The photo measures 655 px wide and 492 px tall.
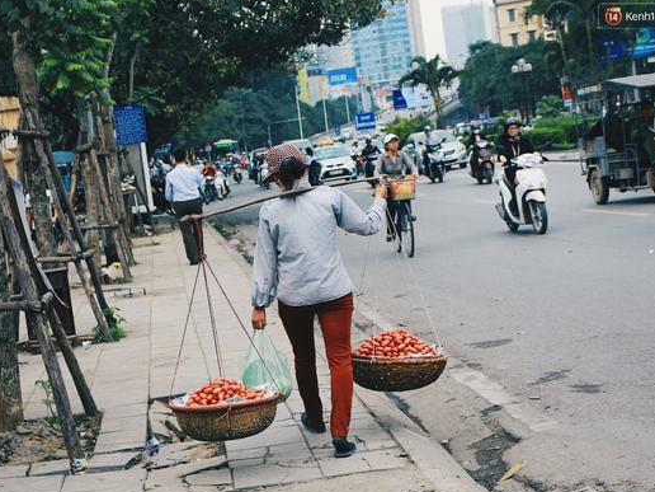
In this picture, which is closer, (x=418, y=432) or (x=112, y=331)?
(x=418, y=432)

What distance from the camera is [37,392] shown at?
7.95 m

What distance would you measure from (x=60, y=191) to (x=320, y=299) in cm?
419

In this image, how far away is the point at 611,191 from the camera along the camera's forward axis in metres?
21.5

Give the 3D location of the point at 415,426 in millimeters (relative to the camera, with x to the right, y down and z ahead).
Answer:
(559, 1143, 6388)

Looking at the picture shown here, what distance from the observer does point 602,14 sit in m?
38.9

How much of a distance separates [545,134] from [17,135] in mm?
42675

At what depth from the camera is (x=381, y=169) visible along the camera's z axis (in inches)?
588

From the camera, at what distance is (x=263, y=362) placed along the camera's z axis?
5.87 meters

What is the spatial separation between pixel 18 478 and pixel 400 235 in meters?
9.83

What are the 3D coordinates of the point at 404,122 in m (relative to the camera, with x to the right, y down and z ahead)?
(4.92, -7.88, 64.51)

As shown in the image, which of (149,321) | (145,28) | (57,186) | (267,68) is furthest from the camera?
(267,68)

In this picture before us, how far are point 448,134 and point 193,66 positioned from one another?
1421cm

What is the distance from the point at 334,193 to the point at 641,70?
2190 inches

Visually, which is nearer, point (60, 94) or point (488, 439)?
point (488, 439)

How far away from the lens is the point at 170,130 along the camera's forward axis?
33304 mm

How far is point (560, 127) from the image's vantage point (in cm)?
4869

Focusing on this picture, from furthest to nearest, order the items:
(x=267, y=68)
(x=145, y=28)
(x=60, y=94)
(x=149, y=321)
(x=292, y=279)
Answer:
(x=267, y=68) → (x=145, y=28) → (x=60, y=94) → (x=149, y=321) → (x=292, y=279)

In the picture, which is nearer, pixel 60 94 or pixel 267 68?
pixel 60 94

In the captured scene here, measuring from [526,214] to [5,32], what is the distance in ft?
34.9

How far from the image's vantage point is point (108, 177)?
1760cm

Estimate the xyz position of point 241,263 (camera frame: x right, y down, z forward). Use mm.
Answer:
(-1466, 304, 17200)

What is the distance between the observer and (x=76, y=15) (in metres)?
9.12
